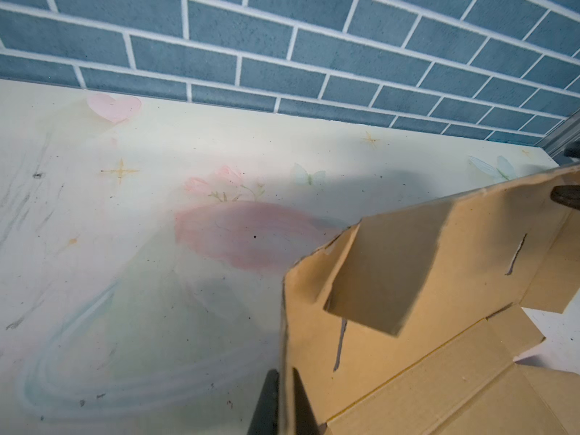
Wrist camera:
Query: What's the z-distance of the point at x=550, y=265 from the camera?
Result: The distance from the camera to the point at x=550, y=265 is 0.239 metres.
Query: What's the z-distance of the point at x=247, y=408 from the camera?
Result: The distance from the camera to the point at x=247, y=408 is 0.152 metres.
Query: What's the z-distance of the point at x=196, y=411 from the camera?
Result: The distance from the camera to the point at x=196, y=411 is 0.144 metres.
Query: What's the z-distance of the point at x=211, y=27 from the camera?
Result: The distance from the camera to the point at x=211, y=27 is 0.297 metres.
